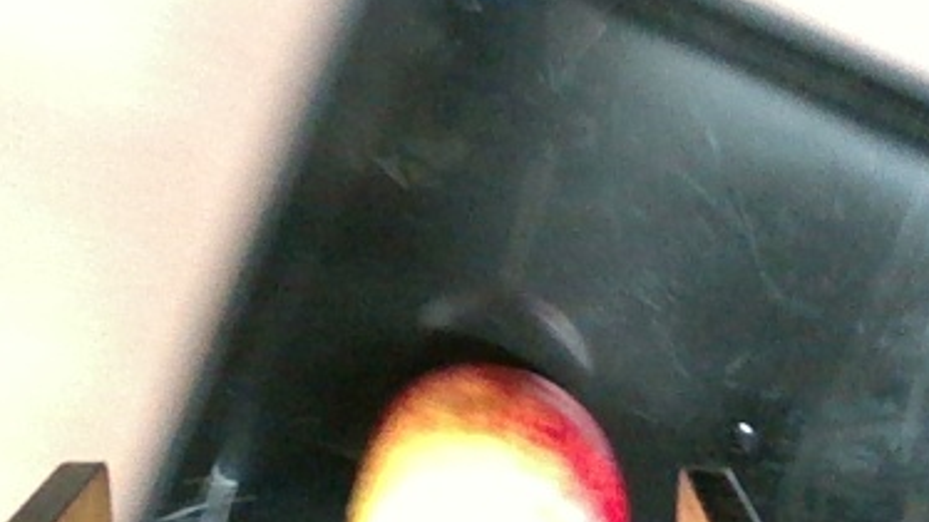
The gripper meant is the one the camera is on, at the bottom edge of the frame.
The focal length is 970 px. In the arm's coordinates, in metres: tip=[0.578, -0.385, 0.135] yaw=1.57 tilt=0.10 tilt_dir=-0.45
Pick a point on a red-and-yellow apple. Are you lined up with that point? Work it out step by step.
Red-and-yellow apple: pixel (485, 513)
Going straight down, the gripper lands at: (441, 277)
Error right in the picture ≈ 0.014 m
Error up in the picture ≈ -0.041 m
Picture right, in the arm's axes = (cos(yaw), sin(yaw)) = (cos(1.57), sin(1.57)) = (0.001, 1.000)
Picture up, in the arm's axes = (-sin(yaw), cos(yaw)) = (-1.000, 0.001)
Move = error right * picture right + error up * picture up = 0.014 * (0.001, 1.000) + (-0.041) * (-1.000, 0.001) = (0.041, 0.014) m
Goal = tip + move = (0.578, -0.385) + (0.041, 0.014) = (0.619, -0.371) m
Length of the move = sqrt(0.041^2 + 0.014^2) = 0.043 m
Lined up (within 0.02 m)? 0.043 >= 0.02, so no
